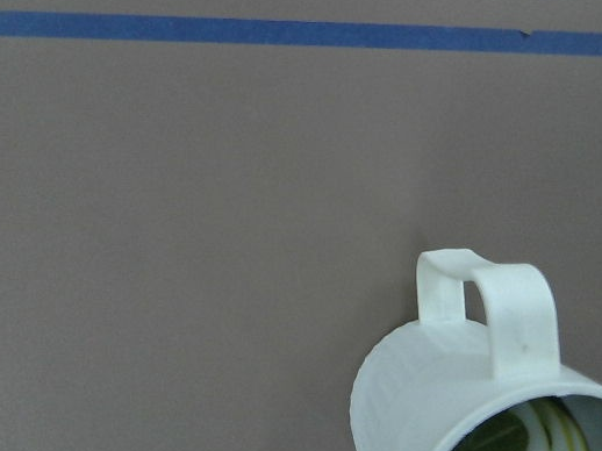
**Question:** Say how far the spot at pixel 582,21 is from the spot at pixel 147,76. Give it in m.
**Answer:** 0.182

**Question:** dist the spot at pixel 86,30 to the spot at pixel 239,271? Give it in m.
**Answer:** 0.112

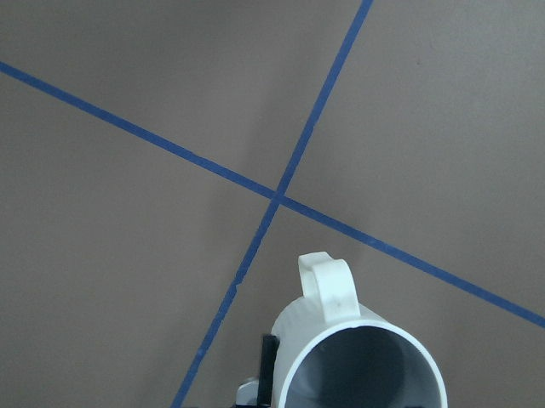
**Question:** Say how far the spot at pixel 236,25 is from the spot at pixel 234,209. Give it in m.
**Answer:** 0.190

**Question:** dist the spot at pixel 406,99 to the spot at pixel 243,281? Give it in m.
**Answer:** 0.253

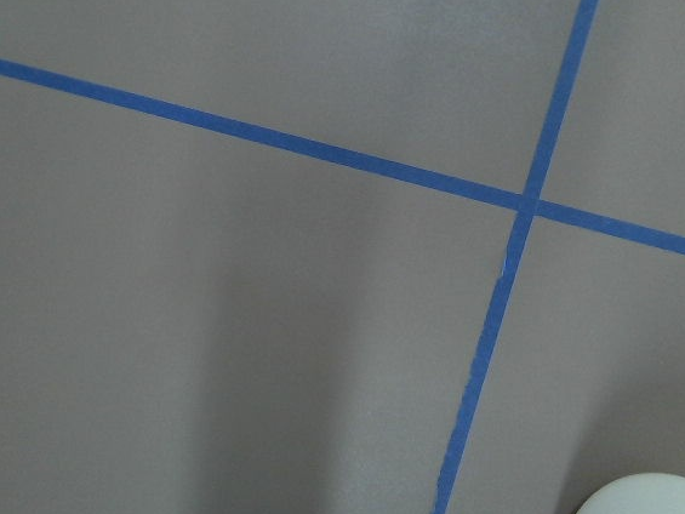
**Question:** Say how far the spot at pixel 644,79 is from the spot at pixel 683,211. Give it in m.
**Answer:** 0.080

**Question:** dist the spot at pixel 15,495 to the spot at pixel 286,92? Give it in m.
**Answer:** 0.319

